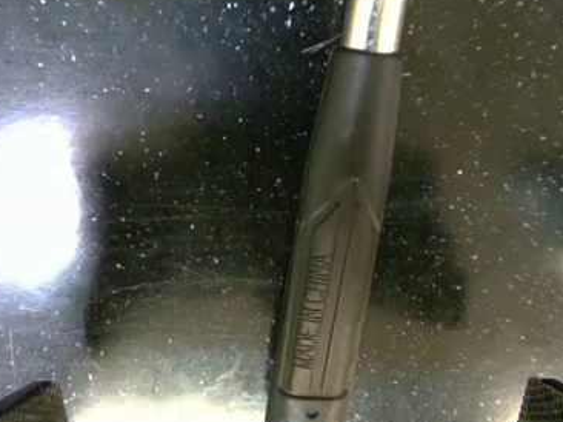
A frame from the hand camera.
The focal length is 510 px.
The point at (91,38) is 0 millimetres above the countertop.
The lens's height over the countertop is 98 millimetres.
